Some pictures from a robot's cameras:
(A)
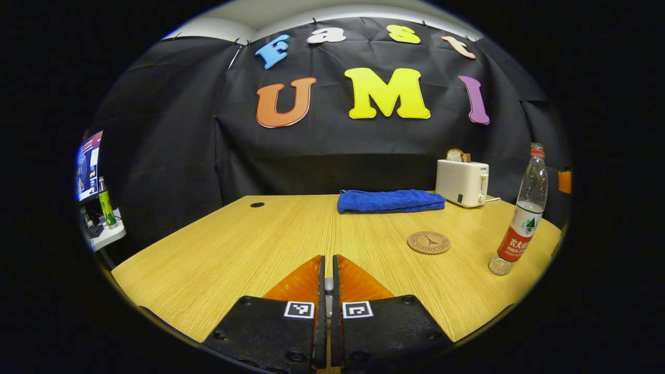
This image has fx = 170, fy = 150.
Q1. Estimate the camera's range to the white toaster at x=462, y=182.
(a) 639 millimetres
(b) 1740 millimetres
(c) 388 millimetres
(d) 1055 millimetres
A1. c

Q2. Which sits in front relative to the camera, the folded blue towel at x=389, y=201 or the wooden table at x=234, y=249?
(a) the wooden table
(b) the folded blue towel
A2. a

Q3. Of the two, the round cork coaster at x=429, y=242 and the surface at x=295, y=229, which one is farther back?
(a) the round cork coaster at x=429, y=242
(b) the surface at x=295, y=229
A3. b

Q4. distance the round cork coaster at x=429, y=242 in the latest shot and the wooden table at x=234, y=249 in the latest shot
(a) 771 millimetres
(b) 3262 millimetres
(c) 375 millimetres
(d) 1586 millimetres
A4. c

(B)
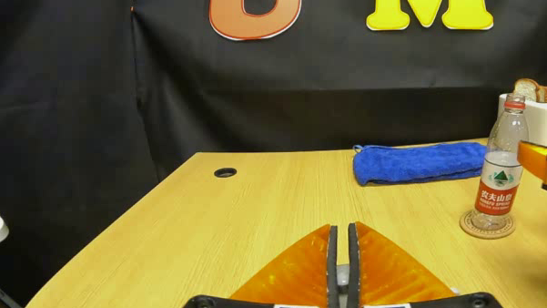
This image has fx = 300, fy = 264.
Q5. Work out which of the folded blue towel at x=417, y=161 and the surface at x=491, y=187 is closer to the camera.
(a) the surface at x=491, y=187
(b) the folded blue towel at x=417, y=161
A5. a

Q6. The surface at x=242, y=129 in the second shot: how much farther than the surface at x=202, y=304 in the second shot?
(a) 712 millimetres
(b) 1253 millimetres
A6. a

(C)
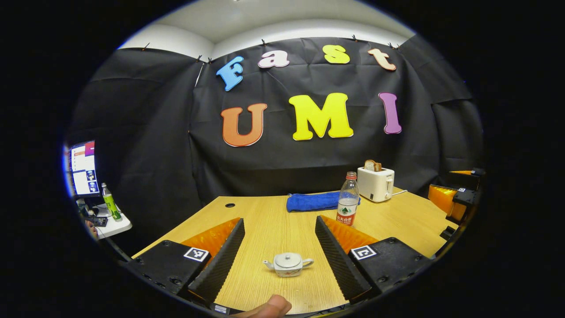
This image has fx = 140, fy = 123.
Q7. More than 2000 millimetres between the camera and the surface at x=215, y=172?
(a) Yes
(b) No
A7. b

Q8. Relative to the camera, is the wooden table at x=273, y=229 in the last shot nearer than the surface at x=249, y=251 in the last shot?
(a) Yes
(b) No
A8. b

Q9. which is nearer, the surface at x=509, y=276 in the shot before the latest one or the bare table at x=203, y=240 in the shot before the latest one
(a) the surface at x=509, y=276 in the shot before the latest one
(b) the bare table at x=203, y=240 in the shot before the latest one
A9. a

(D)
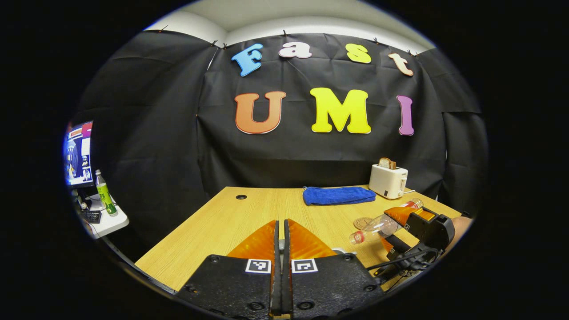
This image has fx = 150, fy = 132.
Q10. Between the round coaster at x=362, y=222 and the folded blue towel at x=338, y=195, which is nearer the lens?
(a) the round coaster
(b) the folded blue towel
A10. a

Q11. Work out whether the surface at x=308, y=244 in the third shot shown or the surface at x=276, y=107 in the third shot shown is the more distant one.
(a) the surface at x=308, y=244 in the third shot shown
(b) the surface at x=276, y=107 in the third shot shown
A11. b

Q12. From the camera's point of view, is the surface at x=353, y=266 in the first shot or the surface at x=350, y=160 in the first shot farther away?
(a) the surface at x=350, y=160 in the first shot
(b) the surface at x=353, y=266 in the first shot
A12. a

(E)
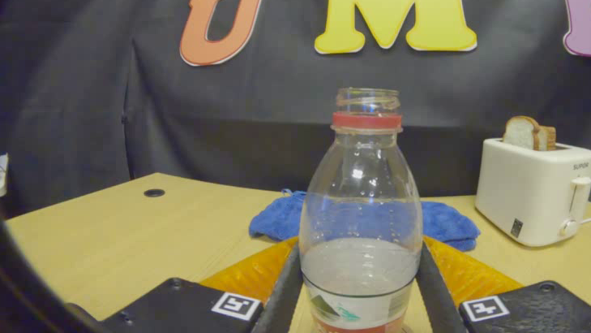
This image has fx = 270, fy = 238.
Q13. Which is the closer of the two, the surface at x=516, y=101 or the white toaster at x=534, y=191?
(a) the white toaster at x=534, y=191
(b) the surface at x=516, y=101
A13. a

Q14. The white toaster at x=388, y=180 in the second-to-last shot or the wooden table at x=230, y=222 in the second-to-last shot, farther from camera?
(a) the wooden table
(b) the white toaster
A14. b

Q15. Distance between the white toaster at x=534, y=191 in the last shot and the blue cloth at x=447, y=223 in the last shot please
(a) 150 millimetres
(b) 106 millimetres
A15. a

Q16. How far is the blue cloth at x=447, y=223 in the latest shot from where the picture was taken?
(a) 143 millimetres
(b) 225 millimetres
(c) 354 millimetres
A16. c

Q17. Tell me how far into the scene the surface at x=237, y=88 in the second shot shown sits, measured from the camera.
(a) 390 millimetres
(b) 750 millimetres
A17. b

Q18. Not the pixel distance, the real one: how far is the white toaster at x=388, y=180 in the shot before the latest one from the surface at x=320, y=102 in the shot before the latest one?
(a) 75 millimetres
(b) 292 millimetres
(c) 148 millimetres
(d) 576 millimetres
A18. d

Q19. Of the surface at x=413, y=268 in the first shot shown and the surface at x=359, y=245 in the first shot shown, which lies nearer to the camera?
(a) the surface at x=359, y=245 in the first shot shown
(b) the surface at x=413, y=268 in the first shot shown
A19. b

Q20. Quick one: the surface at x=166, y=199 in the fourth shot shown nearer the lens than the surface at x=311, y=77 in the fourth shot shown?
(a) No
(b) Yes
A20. b

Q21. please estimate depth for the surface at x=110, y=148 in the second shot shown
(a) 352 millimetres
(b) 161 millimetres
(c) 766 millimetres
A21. c

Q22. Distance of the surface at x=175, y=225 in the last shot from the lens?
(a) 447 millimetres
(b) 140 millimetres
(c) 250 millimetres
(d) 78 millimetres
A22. a

